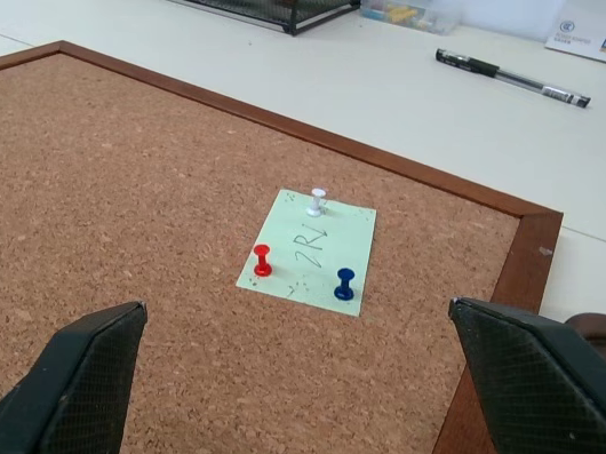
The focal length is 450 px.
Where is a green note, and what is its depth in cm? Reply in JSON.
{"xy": [308, 253], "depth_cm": 19.9}
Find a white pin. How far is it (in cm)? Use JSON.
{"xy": [316, 206], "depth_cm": 22.0}
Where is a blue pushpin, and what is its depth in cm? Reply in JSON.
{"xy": [345, 284], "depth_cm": 17.7}
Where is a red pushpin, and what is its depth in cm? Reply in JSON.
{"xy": [262, 260], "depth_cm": 18.4}
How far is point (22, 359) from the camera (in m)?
0.149
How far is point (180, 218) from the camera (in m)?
0.211
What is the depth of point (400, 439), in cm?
13.8
